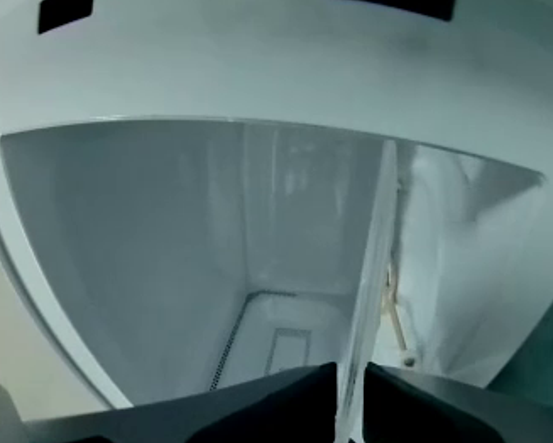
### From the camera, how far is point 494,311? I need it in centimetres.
6.0 cm.

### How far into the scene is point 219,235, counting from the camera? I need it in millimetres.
336 mm.

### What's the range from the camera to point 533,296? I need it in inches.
2.1 in.

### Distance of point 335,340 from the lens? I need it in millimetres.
327 mm.

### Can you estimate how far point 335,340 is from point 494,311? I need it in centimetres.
30.0 cm.

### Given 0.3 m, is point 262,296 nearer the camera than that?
No.

